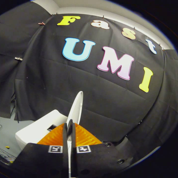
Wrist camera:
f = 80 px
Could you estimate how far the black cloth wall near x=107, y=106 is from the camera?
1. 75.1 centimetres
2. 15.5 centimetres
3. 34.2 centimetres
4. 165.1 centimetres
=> 1
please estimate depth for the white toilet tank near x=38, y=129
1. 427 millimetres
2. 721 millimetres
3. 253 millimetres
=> 3
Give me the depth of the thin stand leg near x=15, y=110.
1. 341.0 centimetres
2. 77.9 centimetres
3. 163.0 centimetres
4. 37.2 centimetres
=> 2
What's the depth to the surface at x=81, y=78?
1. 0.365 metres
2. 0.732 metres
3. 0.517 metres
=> 2
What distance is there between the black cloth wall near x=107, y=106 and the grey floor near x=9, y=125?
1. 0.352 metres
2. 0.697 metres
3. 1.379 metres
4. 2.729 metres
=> 3
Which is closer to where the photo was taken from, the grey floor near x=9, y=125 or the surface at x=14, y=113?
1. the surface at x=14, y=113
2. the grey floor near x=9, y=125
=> 2
